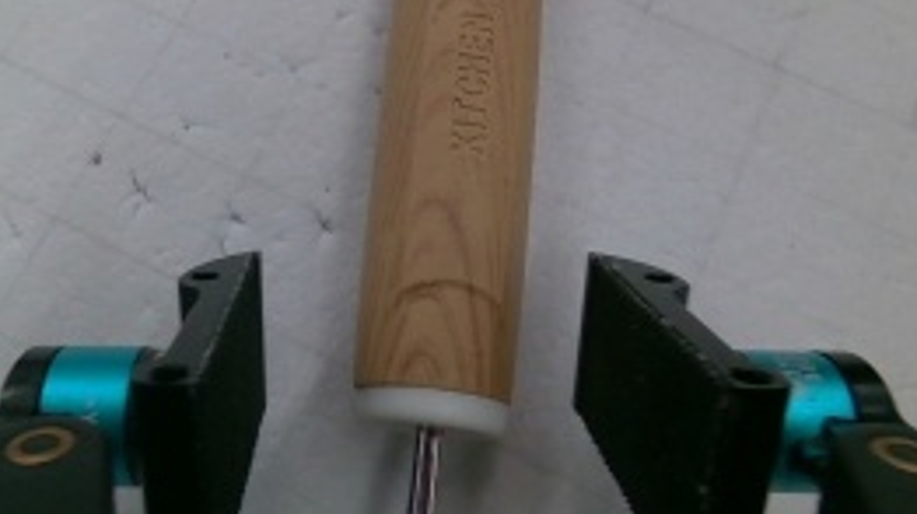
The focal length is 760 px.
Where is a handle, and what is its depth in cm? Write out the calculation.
Location: (449, 190)
Opposite edges: (380, 132), (530, 147)
Span in pixels = √((530 − 380)² + (147 − 132)²) = 151 px
Actual span ≈ 2.2 cm
Depth = focal length × actual span / span in pixels = 760 × 2.2 / 151 = 11.1 cm
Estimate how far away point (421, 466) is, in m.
0.099
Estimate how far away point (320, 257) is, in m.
0.121
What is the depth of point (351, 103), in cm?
12.7
